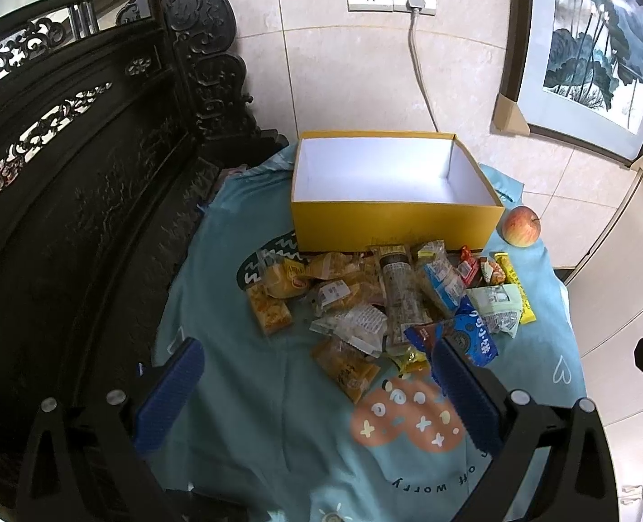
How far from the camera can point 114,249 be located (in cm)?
31.2

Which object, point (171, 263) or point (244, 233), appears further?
point (244, 233)

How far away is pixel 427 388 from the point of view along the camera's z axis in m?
0.322

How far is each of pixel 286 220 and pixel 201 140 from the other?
269 mm

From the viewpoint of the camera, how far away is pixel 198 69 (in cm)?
39.6

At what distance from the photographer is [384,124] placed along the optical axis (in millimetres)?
570

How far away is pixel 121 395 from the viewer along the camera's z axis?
2.32 inches

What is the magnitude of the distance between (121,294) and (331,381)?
0.314m

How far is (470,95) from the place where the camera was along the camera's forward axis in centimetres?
47.8

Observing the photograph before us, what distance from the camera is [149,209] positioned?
0.391 meters

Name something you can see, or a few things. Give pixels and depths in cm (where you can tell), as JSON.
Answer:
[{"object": "plugged cord", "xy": [421, 76]}, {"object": "yellow box", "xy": [389, 227], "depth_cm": 39.6}]

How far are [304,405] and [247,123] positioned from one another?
1.694 ft

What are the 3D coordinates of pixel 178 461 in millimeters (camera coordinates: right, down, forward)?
(-184, 261, 255)

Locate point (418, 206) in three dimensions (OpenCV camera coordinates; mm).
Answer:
(133, -75, 361)

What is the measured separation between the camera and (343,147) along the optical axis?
53.1 cm

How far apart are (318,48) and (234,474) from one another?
2.349 ft

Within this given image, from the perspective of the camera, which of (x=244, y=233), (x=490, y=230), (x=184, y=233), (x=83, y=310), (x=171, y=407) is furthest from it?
(x=244, y=233)

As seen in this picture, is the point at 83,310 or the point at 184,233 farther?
the point at 184,233
